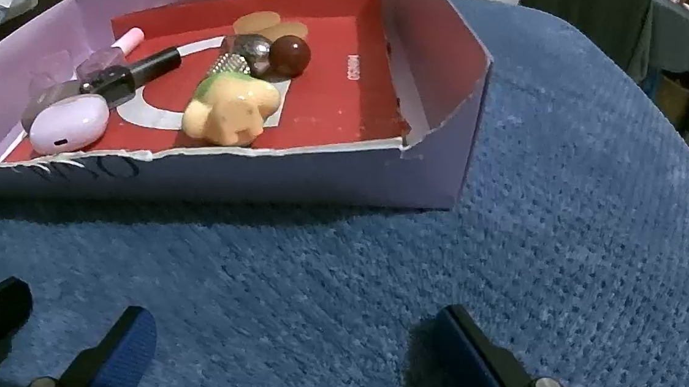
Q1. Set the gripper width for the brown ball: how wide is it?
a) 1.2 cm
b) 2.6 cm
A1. b)

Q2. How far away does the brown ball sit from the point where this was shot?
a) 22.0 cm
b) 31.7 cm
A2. a)

